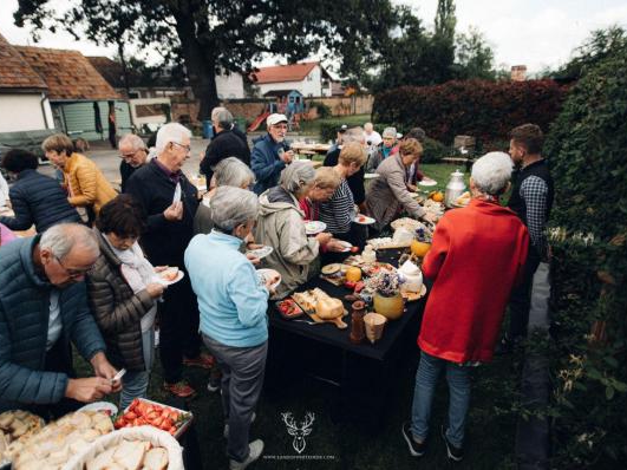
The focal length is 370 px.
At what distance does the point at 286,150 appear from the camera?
592cm

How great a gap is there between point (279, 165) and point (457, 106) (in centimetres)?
1315

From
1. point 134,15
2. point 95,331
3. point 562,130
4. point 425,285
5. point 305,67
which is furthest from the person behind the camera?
point 305,67

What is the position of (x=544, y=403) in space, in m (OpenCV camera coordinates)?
(1.76, 1.28, 2.90)

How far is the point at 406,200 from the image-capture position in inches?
183

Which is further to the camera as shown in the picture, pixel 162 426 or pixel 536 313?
pixel 536 313

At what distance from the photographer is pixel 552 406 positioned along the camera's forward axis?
223 cm

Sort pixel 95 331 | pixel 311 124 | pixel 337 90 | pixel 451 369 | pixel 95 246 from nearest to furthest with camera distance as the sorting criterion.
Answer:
pixel 95 246, pixel 95 331, pixel 451 369, pixel 311 124, pixel 337 90

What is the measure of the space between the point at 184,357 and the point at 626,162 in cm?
391

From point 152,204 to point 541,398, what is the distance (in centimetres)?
369

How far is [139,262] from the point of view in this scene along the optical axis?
8.07 feet

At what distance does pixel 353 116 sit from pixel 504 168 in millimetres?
40559

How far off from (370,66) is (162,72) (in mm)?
15285

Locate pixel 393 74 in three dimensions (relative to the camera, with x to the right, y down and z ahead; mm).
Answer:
(5084, -10190, 23805)

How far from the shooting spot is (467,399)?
2.70m

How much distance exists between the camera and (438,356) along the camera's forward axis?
8.32ft

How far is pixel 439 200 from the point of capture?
18.9 feet

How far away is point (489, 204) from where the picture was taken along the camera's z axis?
233cm

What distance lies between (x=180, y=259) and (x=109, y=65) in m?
46.0

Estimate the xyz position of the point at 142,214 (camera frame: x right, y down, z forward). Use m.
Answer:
(-1.09, -0.13, 2.31)

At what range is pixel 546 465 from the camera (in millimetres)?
2566

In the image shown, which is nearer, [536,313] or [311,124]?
[536,313]

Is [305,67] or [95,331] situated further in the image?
[305,67]
